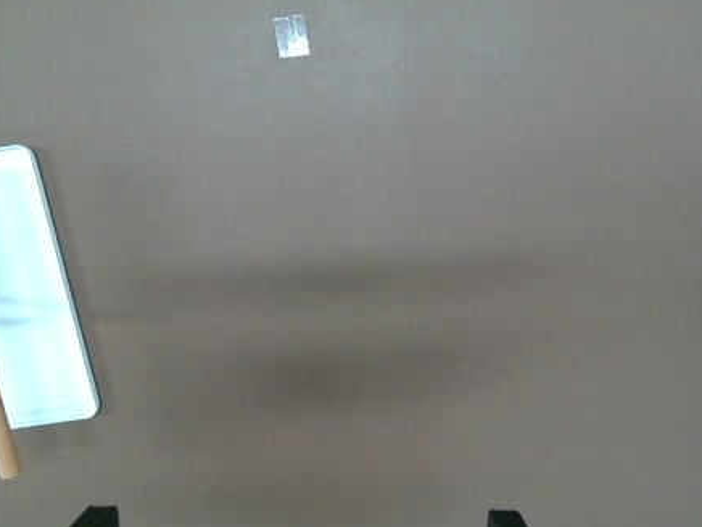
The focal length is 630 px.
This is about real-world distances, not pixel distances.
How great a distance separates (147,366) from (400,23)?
356mm

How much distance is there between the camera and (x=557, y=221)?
1.709 ft

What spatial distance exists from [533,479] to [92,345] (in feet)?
1.36

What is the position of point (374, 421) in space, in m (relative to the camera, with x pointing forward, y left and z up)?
(0.556, -0.021, -0.142)

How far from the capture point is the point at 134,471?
1.853 feet

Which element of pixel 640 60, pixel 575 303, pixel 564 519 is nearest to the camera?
pixel 640 60

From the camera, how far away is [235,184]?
20.21 inches

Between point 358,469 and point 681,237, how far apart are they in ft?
1.13

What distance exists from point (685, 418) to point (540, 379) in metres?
0.14

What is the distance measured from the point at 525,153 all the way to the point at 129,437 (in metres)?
0.42

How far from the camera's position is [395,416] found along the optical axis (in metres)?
0.56

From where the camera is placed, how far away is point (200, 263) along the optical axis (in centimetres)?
52.7

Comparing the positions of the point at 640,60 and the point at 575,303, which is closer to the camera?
the point at 640,60

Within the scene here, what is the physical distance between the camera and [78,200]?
515 millimetres

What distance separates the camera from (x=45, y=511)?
22.55 inches

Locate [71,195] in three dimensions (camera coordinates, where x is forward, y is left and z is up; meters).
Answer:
(0.514, 0.231, 0.056)

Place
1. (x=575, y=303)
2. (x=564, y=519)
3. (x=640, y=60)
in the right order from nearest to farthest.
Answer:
(x=640, y=60), (x=575, y=303), (x=564, y=519)

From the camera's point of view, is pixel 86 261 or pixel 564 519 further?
pixel 564 519

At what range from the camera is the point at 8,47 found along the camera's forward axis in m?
0.49

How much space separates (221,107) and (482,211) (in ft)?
0.75

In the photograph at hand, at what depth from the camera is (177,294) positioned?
532 mm

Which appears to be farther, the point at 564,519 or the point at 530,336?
the point at 564,519

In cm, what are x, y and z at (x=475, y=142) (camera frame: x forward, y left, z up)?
(50.8, -10.1, 9.7)
